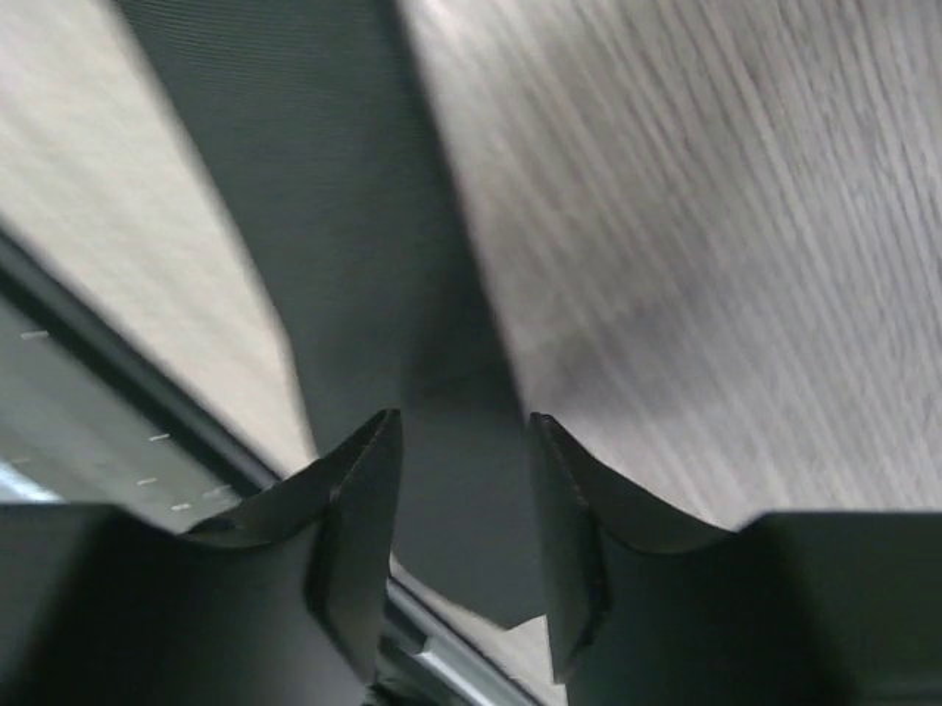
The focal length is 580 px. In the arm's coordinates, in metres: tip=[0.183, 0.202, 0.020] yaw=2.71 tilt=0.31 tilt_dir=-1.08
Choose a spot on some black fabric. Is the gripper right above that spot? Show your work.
Black fabric: pixel (296, 94)
Going straight down, the gripper lands at: (470, 400)
Offset right in the image ≈ -0.037 m
Offset up in the image ≈ 0.075 m
Image right, in the arm's axes = (cos(yaw), sin(yaw)) = (cos(2.71), sin(2.71)) = (-0.908, 0.418)
Image up, in the arm's axes = (-sin(yaw), cos(yaw)) = (-0.418, -0.908)
Move = offset right · image right + offset up · image up = -0.037 · (-0.908, 0.418) + 0.075 · (-0.418, -0.908) = (0.002, -0.084) m
Goal = tip + move = (0.183, 0.202) + (0.002, -0.084) = (0.185, 0.118) m
Distance to move = √(0.002² + (-0.084)²) = 0.084 m
Lined up (within 0.02 m)? 0.084 ≥ 0.02, so no
